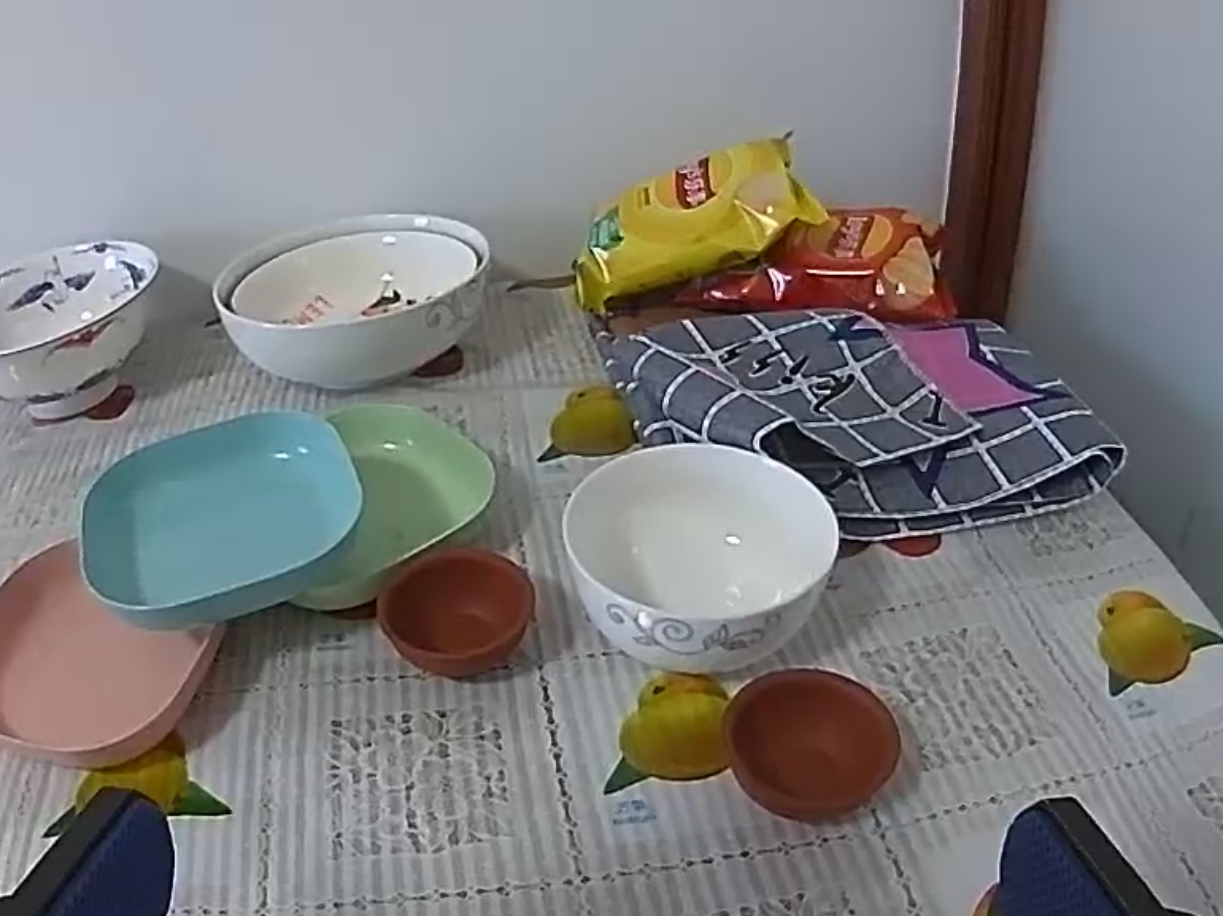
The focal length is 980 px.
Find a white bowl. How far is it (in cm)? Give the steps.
Pixel: (701, 551)
Edge pixels: (566, 558), (837, 558)
Size in the image = 837 - 566 = 271 px
True size ~ 12.2 cm
Depth = focal length * true size / size in the image = 980 * 12.2 / 271 = 44.1 cm
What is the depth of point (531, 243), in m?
0.791
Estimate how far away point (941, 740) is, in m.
0.407
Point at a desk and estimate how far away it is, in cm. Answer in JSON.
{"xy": [504, 899], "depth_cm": 35.4}
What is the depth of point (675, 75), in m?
0.727
